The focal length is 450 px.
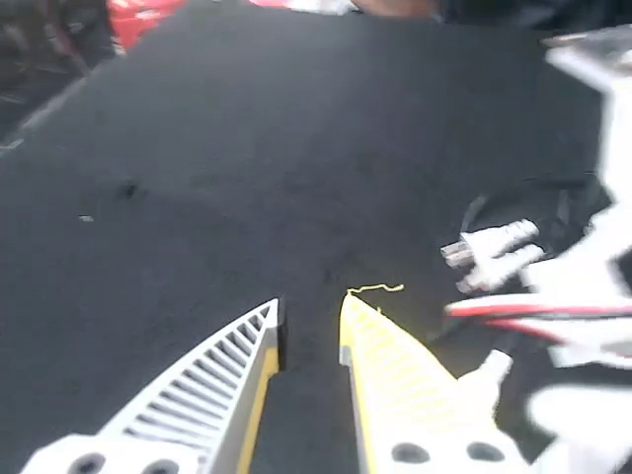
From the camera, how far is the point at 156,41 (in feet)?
1.547

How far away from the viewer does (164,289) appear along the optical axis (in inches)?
11.68

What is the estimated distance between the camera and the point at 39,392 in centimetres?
26.9

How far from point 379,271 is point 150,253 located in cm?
15.9

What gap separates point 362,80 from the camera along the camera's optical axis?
1.274 feet

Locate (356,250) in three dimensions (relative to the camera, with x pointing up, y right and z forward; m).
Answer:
(-0.012, 0.034, 0.292)

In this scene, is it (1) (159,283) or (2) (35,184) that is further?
(2) (35,184)

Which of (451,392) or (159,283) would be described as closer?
(451,392)

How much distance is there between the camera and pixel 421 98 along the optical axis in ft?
1.200

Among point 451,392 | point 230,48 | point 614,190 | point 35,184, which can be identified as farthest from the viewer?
point 230,48

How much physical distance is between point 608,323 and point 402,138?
0.591 ft

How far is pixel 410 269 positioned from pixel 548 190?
0.360ft

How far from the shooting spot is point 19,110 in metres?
1.578

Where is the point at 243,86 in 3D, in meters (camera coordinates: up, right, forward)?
(0.131, -0.056, 0.407)

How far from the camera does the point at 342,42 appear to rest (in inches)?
16.68

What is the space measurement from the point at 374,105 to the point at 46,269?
0.910 ft

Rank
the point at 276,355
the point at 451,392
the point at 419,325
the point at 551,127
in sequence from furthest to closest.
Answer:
the point at 551,127 → the point at 419,325 → the point at 276,355 → the point at 451,392

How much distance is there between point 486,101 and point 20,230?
374 millimetres

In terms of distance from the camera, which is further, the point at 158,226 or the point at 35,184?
the point at 35,184

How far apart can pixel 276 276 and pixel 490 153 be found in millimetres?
177

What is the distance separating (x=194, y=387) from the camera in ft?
0.297

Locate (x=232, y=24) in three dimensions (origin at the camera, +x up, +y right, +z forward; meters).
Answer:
(0.216, -0.076, 0.470)

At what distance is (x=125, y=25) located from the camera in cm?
127.0
